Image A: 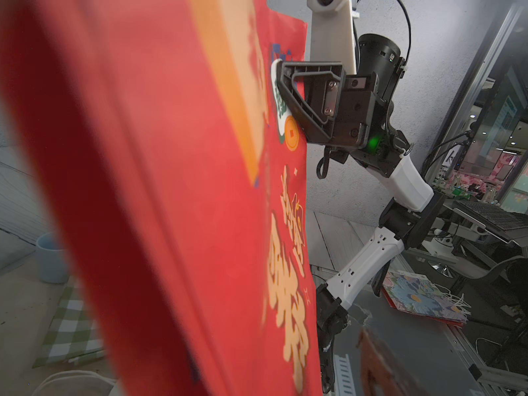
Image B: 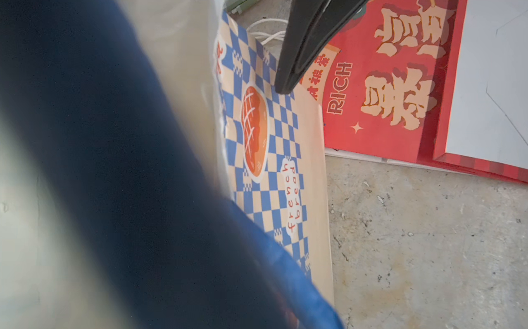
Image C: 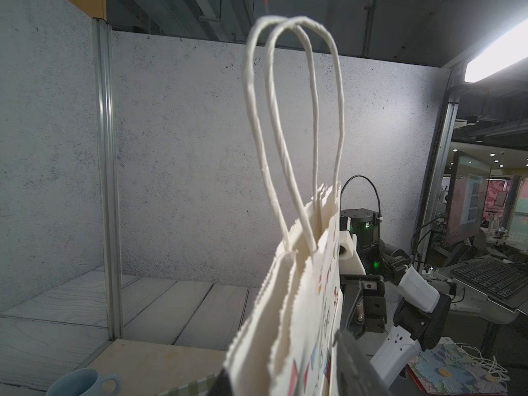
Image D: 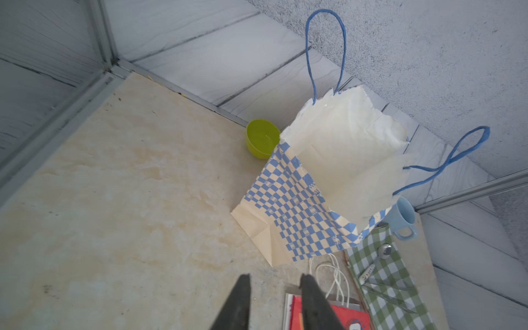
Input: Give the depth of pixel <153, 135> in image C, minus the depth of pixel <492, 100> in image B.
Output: 426 mm.
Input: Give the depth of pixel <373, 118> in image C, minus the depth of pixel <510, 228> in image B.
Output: 347 mm.
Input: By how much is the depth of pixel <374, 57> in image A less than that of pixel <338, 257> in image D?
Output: 241 mm.
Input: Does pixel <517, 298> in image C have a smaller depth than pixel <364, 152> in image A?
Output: No.
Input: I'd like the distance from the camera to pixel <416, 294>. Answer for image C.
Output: 394 mm.
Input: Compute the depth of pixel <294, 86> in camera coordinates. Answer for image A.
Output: 168 mm.
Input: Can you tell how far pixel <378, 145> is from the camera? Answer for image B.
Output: 311 mm.
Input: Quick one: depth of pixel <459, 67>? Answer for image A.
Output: 565 mm.
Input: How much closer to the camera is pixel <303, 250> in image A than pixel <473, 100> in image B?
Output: 112 mm.
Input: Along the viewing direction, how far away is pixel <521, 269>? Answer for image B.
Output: 296 mm.
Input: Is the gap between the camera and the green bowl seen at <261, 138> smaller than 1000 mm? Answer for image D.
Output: Yes.
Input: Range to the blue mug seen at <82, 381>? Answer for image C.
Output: 566 mm.
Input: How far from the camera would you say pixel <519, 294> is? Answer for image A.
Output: 1054 mm.
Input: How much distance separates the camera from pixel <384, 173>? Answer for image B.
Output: 330 mm.
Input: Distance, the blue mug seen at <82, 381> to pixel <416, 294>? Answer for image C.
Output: 789 mm.
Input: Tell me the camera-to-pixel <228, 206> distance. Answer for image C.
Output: 739 mm.
